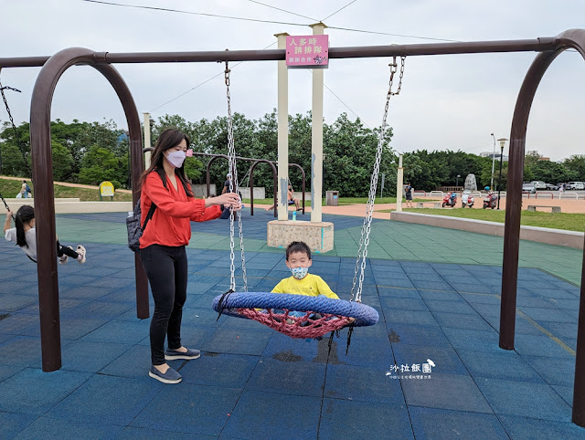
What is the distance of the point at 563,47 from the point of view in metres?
2.50

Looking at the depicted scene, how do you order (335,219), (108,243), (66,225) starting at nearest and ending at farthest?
1. (108,243)
2. (66,225)
3. (335,219)

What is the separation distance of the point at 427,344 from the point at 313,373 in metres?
1.11

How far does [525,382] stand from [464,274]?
10.9 ft

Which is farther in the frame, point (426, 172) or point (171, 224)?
point (426, 172)

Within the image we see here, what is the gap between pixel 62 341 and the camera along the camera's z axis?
10.3 feet

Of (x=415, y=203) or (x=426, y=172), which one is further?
(x=426, y=172)

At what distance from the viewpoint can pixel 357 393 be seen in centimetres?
243

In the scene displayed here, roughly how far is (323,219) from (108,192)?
1089 centimetres

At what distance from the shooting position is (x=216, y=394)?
2.38 meters

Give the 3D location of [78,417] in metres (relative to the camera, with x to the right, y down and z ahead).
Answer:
(-1.16, 1.07, 2.12)

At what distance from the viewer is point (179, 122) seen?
3012 cm

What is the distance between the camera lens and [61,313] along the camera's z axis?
3822 mm

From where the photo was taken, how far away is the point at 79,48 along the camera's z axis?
291cm

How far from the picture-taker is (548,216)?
13.4 metres

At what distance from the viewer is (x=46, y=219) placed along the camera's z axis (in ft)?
8.57

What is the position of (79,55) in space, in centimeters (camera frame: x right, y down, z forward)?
(-155, -120, 285)

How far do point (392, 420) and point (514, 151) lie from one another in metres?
2.15

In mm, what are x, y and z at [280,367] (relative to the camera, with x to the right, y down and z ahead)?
(-88, 1047, 2777)

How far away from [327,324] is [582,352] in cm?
143

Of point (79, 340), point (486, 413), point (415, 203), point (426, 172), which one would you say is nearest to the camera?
point (486, 413)

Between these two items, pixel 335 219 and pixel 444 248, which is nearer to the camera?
pixel 444 248

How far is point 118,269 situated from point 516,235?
16.6 feet
